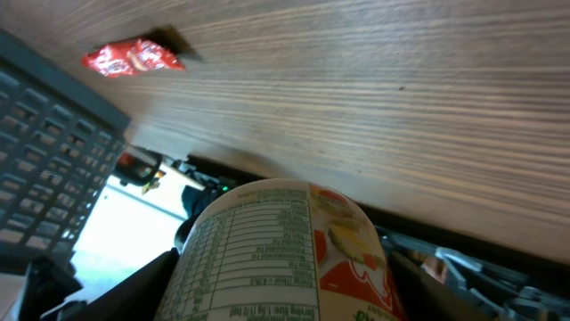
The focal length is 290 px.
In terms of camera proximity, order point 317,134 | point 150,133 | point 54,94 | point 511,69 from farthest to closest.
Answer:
point 150,133
point 54,94
point 317,134
point 511,69

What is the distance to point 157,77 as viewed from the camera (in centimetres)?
26.7

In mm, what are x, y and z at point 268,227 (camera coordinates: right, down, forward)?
(-4, 18, 75)

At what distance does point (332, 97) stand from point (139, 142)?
0.71m

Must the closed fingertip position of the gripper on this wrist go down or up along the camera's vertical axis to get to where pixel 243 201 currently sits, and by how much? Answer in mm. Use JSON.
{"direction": "up", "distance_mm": 23}

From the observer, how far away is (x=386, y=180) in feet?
0.81

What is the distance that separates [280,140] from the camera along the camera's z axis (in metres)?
0.28

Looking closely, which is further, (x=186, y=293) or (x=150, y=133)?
(x=150, y=133)

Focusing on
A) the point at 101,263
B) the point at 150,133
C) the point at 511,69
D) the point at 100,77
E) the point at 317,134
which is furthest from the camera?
the point at 101,263

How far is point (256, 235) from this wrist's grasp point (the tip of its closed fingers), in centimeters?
2.8

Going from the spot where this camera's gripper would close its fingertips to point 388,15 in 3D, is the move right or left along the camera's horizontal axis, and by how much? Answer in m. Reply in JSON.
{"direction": "right", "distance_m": 0.040}

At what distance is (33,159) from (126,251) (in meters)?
2.81

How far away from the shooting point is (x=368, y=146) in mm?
206

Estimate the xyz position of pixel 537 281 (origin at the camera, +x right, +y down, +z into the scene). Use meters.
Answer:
(0.217, 0.104, 0.244)

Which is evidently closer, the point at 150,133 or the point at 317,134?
the point at 317,134

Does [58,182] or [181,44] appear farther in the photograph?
[58,182]

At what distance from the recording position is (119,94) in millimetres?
387

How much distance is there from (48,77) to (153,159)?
70.22 inches

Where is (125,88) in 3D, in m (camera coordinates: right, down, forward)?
(-0.192, -0.087, 0.351)

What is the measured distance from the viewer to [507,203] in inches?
7.54

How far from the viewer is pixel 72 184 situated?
0.45 metres

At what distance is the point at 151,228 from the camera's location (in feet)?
9.68

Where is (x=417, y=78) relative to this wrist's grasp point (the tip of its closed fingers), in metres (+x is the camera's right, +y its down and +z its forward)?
(0.060, -0.071, 0.033)

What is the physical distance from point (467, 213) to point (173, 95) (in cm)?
29.1

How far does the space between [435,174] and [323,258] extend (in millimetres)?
163

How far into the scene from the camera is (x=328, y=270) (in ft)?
0.21

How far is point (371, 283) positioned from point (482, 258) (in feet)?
0.89
